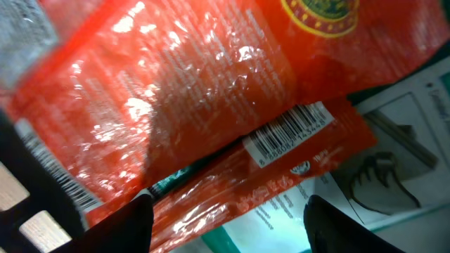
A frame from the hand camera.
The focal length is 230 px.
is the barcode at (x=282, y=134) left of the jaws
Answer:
no
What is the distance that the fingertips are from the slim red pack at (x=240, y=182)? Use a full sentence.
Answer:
The slim red pack at (x=240, y=182) is located 1.5 cm from the end effector's fingertips.
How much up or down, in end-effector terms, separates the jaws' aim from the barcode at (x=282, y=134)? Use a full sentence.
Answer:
The TCP, moving up or down in the tool frame to center on the barcode at (x=282, y=134), needs to go 3.6 cm up.
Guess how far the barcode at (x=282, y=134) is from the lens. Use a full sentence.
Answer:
The barcode at (x=282, y=134) sits 7.6 cm from the camera.
